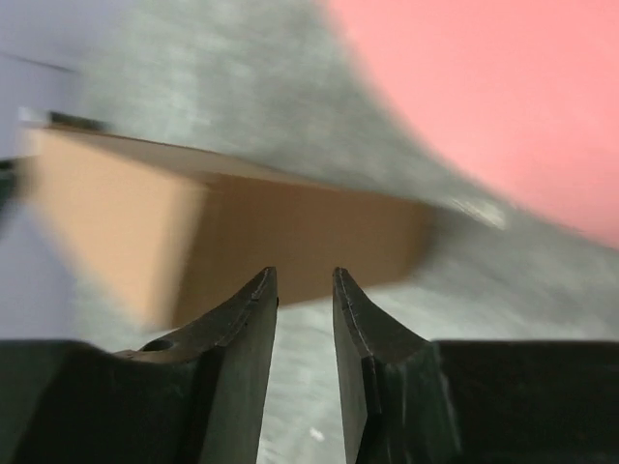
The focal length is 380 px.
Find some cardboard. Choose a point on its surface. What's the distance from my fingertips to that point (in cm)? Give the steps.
Where the fingertips would meet: at (303, 277), depth: about 14.9 cm
Cardboard: at (172, 224), depth: about 13.7 cm
Ahead = object depth - fingertip depth = 13.7 - 14.9 = -1.2 cm
Right of the fingertips: about -4.7 cm
Down from the fingertips: about -2.0 cm
Total distance = sqrt(ahead^2 + right^2 + down^2) = sqrt((-1.2)^2 + (-4.7)^2 + (-2.0)^2) = 5.2 cm
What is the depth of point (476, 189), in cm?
24.5
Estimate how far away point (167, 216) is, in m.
0.139
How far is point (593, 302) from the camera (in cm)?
20.2
